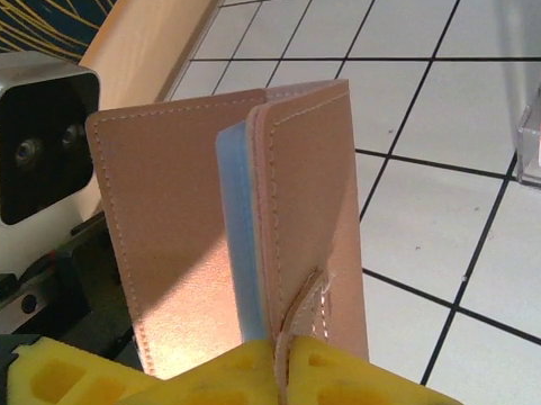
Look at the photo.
[INFO] the spot at pixel 153,78 depth value: 742 mm
[INFO] the spot at pixel 186,132 ↔ the spot at pixel 153,78 distance: 662 mm
[INFO] the spot at pixel 66,326 observed depth: 152 mm
[INFO] the spot at pixel 186,132 depth: 130 mm
